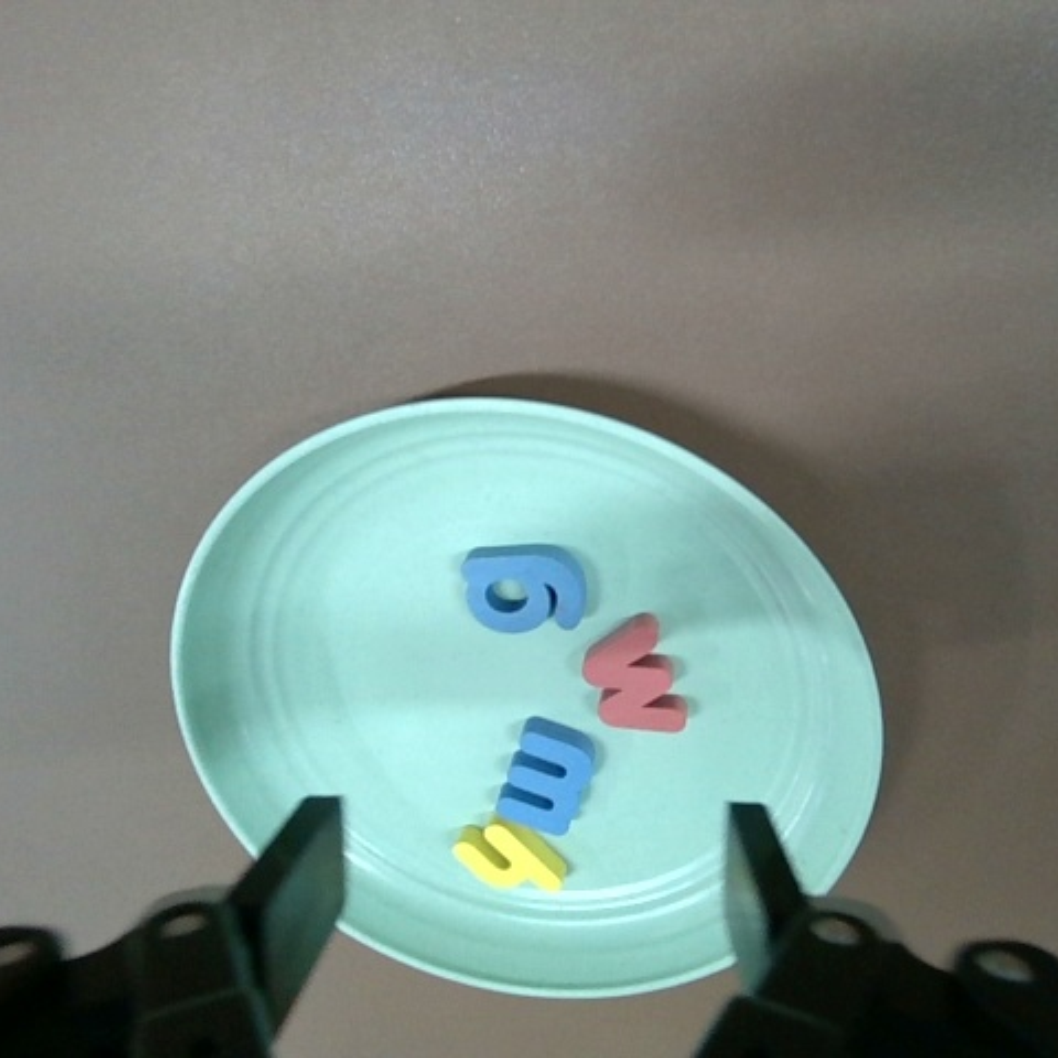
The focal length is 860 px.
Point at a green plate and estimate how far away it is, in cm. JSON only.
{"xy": [333, 666], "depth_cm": 26.2}
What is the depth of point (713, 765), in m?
0.255
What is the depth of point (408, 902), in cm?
28.7
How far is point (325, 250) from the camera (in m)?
0.216
